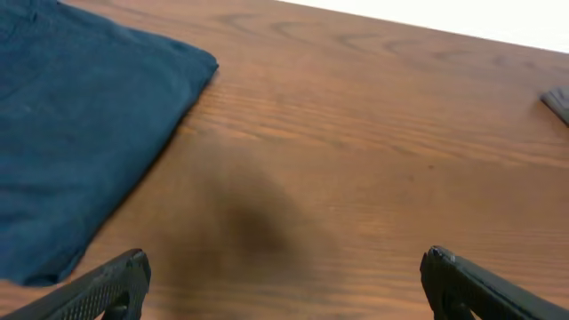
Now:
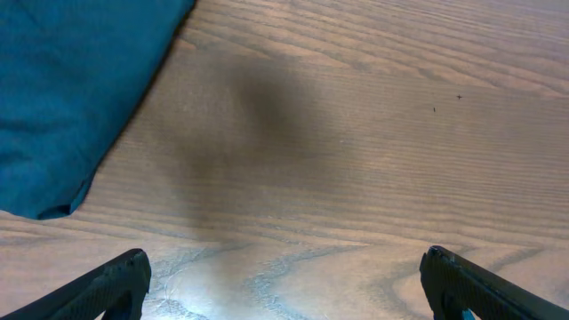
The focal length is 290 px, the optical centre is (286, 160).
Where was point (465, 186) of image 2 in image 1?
[456, 246]
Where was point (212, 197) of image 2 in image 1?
[207, 265]
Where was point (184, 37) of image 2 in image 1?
[187, 125]
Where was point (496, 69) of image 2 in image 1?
[457, 145]
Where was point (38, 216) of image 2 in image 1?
[25, 281]
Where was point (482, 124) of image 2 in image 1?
[457, 190]
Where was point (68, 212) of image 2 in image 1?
[54, 282]
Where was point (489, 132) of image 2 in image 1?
[465, 196]
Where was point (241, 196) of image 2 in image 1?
[236, 262]
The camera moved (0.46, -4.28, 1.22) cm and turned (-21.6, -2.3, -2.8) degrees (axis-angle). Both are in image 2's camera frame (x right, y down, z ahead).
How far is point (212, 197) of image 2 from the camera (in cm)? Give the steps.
Match in image 1: (207, 265)
Lens distortion: small
Without the rotation = (207, 265) rotated by (21.6, 2.3, 2.8) degrees = (221, 148)
Disparity in y = 148 - 197 = -49 px
Pixels from centre = 148 - 160 = -12 px
Depth = (focal length * move down - pixels from centre * move ahead) / disparity = (290 * (-4.28) - (-12) * 1.22) / (-49) = (-1241.2 - (-14.64)) / (-49) = -1226.56 / (-49) = 25.0 cm
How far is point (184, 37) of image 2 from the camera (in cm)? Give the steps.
Match in image 1: (187, 125)
Lens distortion: small
Without the rotation = (187, 125) rotated by (21.6, 2.3, 2.8) degrees = (193, -1)
Disparity in y = -1 - 37 = -38 px
Pixels from centre = -1 - 160 = -161 px
Depth = (focal length * move down - pixels from centre * move ahead) / disparity = (290 * (-4.28) - (-161) * 1.22) / (-38) = (-1241.2 - (-196.42)) / (-38) = -1044.78 / (-38) = 27.5 cm
